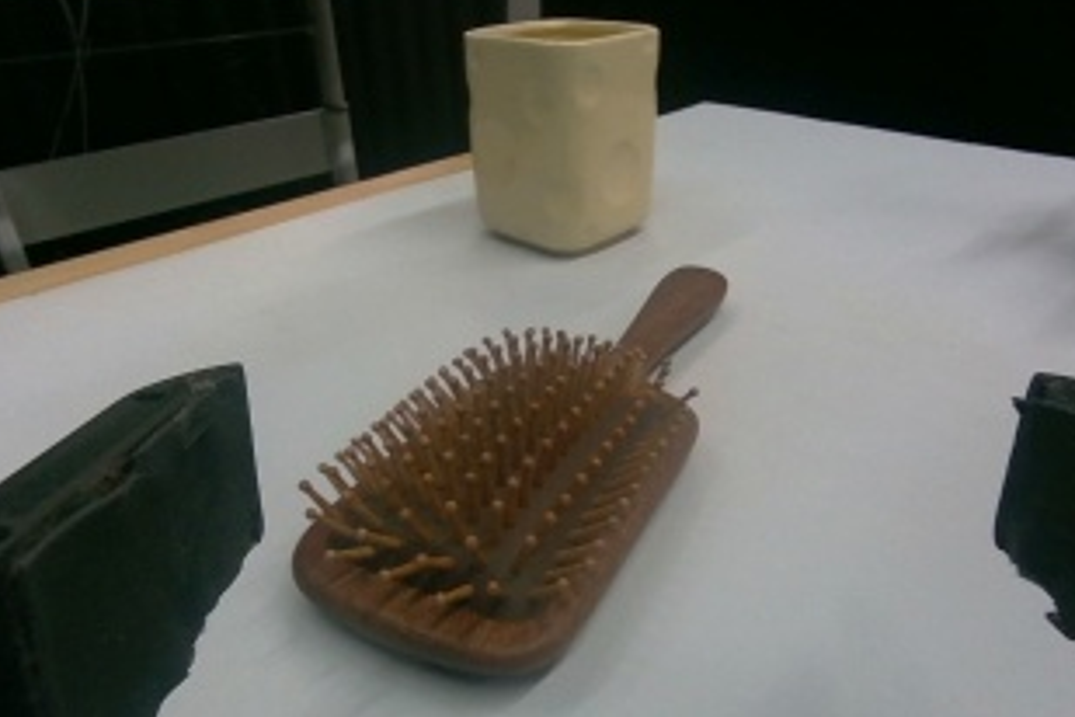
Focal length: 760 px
Between the hairbrush and the handle, the object deeper in the scene is the handle.
The real-world distance between the hairbrush near x=488, y=502 and the cup near x=558, y=71 is approximately 9.6 inches.
To grasp the cup, the gripper must open about 3.9 inches.
